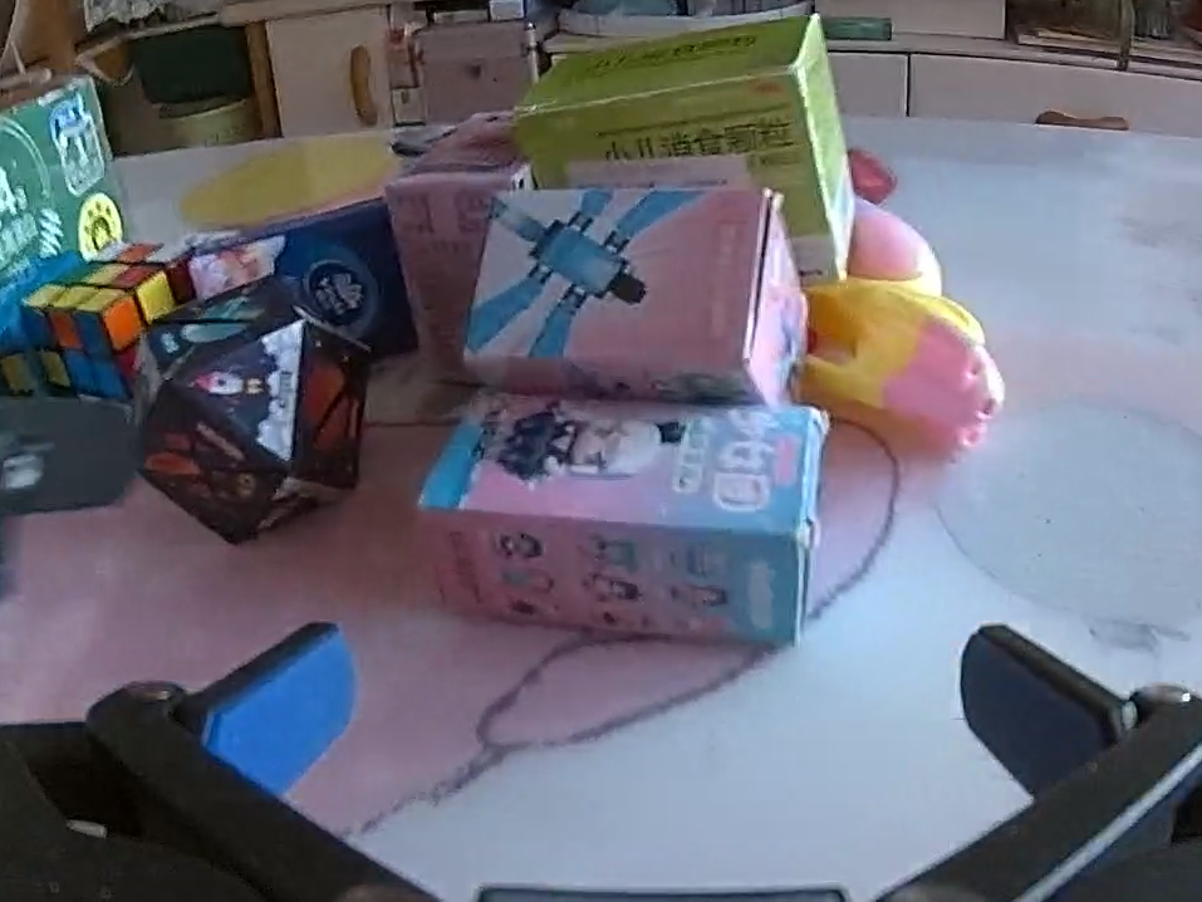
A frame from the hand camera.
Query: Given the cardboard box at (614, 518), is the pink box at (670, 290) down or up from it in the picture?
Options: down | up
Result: up
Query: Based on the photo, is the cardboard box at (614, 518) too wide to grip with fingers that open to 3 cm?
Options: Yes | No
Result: Yes
